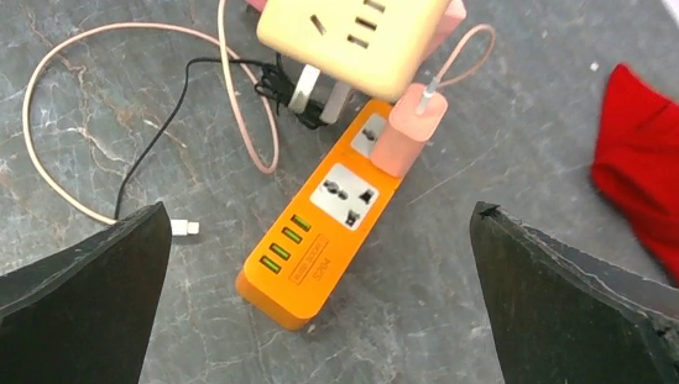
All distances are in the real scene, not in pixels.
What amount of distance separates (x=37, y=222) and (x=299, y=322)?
160 millimetres

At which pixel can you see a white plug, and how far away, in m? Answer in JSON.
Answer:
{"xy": [306, 89], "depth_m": 0.362}

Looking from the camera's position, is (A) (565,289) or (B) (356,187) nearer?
(A) (565,289)

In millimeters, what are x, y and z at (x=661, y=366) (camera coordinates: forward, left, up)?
(69, -40, -22)

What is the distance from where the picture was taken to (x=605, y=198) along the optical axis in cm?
43.0

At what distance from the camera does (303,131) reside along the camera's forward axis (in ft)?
1.235

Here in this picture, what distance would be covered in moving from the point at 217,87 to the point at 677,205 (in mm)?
349

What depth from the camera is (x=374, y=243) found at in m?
0.356

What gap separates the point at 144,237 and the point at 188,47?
28.3 cm

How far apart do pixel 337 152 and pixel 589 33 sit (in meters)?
0.327

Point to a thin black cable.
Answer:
(149, 147)

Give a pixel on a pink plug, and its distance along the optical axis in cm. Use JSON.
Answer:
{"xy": [407, 132], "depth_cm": 30.6}

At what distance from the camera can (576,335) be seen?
91mm

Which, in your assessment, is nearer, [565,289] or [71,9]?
[565,289]

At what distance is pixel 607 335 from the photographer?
8.1 cm

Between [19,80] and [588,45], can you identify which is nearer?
[19,80]

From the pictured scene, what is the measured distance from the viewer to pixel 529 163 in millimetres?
424

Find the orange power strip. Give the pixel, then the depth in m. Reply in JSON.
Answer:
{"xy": [328, 215], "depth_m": 0.321}

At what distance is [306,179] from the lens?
0.361m

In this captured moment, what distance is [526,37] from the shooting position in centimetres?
48.7

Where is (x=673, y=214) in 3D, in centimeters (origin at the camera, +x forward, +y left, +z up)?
(40.3, -24.8, -1.6)
